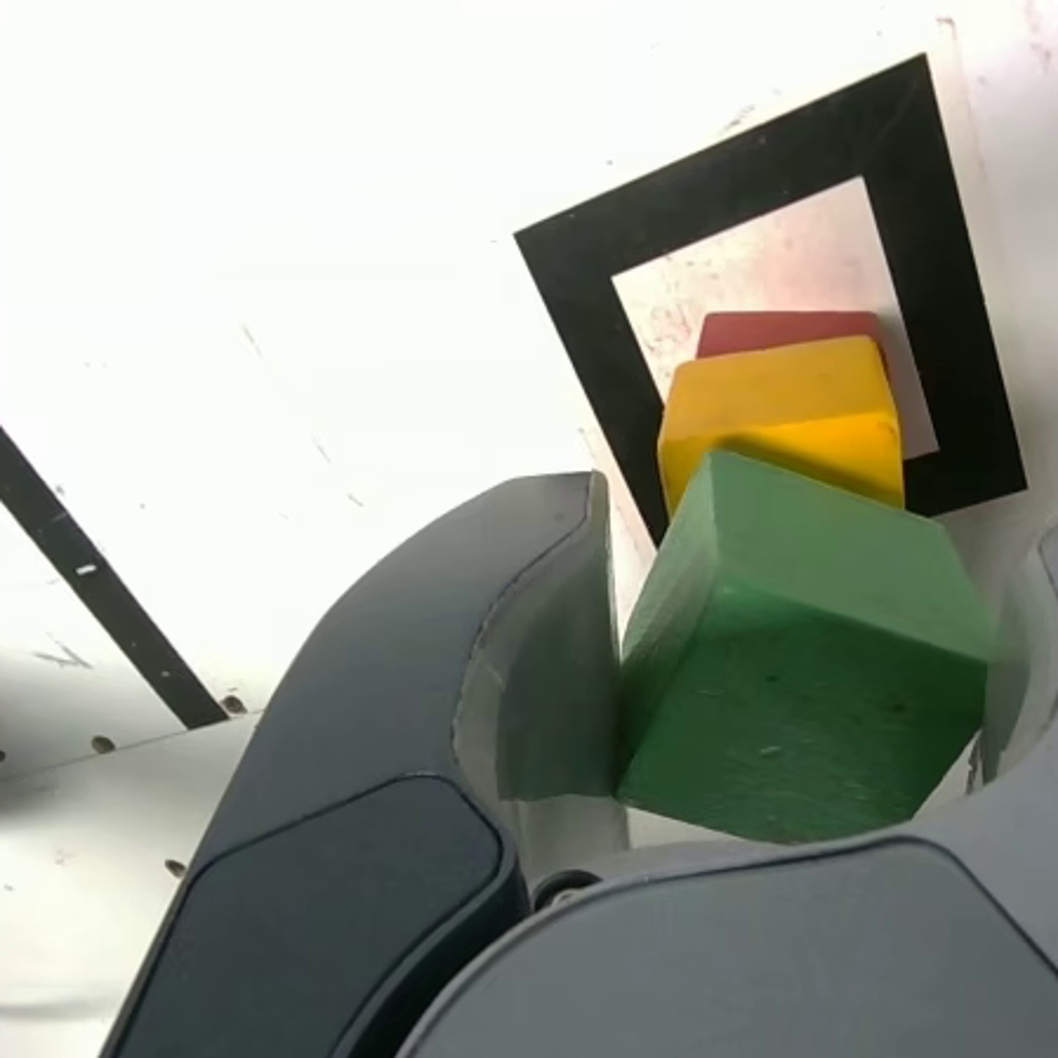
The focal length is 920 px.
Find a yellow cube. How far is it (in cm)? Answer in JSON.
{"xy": [781, 420], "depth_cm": 15.2}
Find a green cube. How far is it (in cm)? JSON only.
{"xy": [799, 649], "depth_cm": 11.0}
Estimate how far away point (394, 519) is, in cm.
26.8
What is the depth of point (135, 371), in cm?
25.6
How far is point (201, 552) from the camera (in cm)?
28.5
